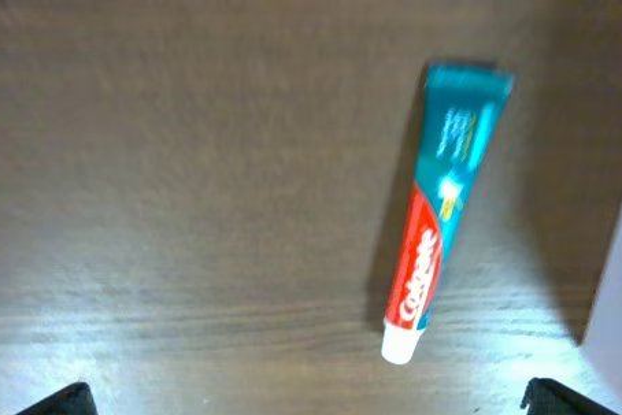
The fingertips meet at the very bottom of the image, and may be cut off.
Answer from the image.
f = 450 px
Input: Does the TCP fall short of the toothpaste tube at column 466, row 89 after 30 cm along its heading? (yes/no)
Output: no
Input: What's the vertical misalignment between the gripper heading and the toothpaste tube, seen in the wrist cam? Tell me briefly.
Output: Nudge it 5.0 cm up.
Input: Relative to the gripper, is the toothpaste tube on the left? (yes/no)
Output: no
